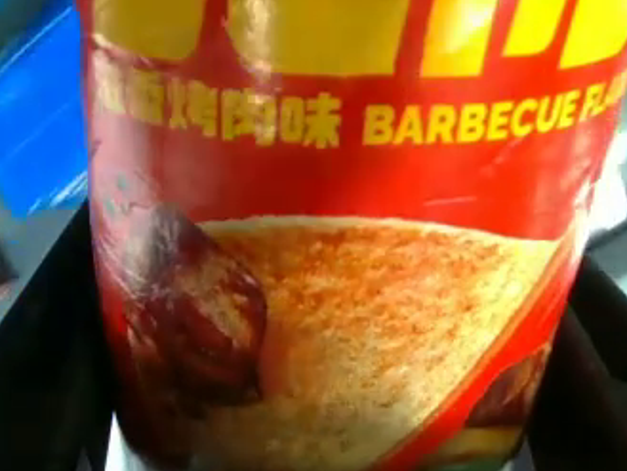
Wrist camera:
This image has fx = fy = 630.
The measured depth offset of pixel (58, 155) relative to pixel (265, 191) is 26.3 cm.
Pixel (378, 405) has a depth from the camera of 7.7 cm.
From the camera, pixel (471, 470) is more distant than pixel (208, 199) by 2.0 cm.
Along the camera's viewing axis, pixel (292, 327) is 7.2 cm out.
